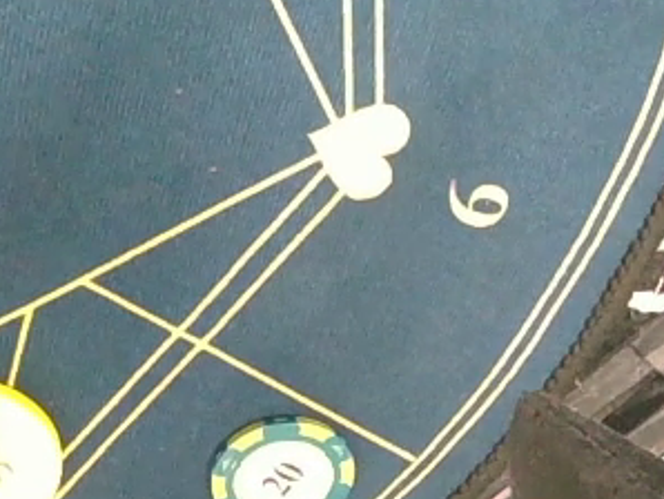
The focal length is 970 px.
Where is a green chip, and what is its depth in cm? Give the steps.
Pixel: (281, 462)
Edge pixels: (212, 475), (355, 475)
Apparent span = 355 - 212 = 143 px
Actual span ≈ 4.0 cm
Depth = focal length · actual span / apparent span = 970 · 4.0 / 143 = 27.1 cm
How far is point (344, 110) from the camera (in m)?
0.220
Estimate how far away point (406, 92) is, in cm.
22.0
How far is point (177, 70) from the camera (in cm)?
21.0
